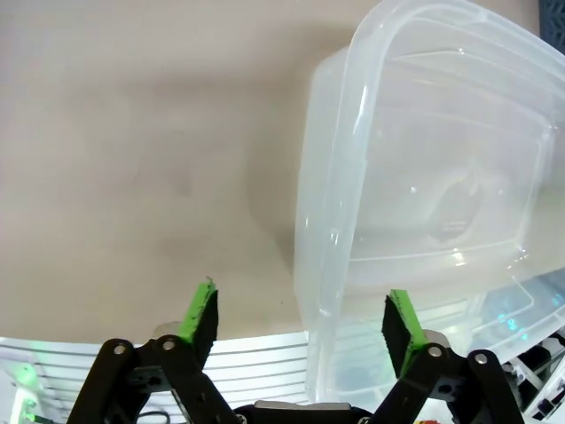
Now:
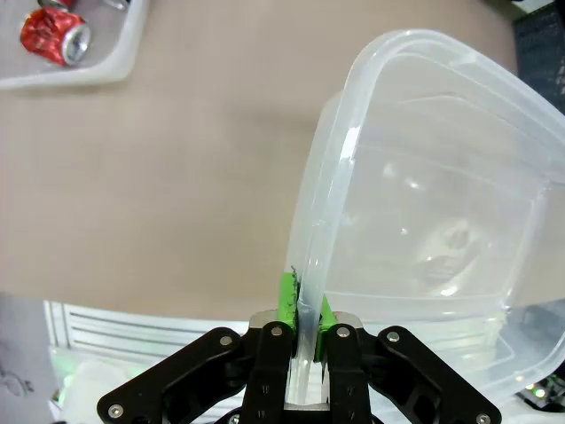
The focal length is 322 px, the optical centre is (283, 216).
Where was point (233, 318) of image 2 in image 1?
[31, 338]
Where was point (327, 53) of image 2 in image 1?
out of view
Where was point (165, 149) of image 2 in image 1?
out of view
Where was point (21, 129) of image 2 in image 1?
out of view
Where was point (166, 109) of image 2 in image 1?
out of view
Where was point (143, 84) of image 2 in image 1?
out of view
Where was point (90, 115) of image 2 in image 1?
out of view
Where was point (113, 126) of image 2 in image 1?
out of view
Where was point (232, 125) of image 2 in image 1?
out of view
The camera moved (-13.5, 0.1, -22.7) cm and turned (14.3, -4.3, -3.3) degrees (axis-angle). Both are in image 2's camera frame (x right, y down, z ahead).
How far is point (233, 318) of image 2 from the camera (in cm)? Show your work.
Same point in image 1: (31, 338)
Lens distortion: too large to triangulate
Estimated depth ≈ 40.4 cm
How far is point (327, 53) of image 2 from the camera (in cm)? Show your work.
Same point in image 1: out of view, so can't triangulate
Estimated depth ≈ 37.3 cm
